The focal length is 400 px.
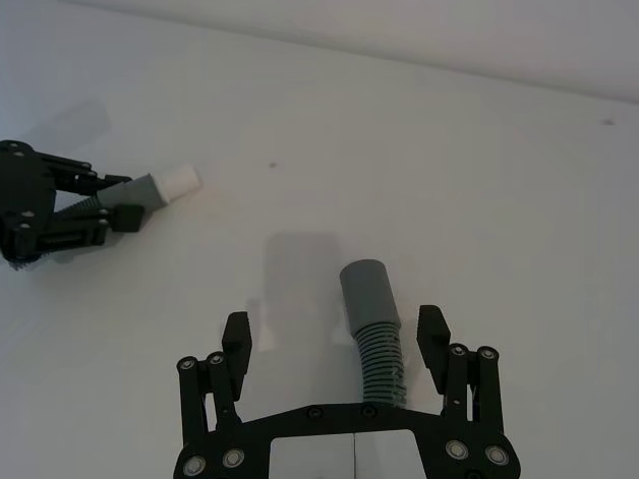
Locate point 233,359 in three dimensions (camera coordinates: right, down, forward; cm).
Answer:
(-3.2, 4.4, 14.7)

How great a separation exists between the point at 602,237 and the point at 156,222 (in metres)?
0.30

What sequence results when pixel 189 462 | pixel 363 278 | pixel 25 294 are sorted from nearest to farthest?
pixel 189 462 → pixel 363 278 → pixel 25 294

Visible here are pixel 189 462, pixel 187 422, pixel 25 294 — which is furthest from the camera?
pixel 25 294

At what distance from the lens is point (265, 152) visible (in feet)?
1.00

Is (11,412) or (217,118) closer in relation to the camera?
(11,412)

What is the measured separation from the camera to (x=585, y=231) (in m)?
0.26

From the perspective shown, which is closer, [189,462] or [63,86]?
[189,462]

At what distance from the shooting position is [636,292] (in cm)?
23.4

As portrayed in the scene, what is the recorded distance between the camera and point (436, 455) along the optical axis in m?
0.10

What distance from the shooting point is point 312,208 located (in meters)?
0.28

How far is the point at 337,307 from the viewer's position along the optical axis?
0.802 feet

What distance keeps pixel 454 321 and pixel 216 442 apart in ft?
0.55

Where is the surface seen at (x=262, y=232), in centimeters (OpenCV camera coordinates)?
(-3.9, -0.5, 27.3)

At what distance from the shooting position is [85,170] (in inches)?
10.52

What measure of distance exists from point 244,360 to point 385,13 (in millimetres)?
303

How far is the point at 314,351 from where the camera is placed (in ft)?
0.76

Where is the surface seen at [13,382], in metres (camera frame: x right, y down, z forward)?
(-0.183, 0.086, 0.235)

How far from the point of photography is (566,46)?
0.30 m

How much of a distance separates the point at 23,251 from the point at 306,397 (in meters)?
0.18

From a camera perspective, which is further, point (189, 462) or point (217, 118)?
point (217, 118)

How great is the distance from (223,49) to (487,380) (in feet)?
1.16

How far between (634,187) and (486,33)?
157mm
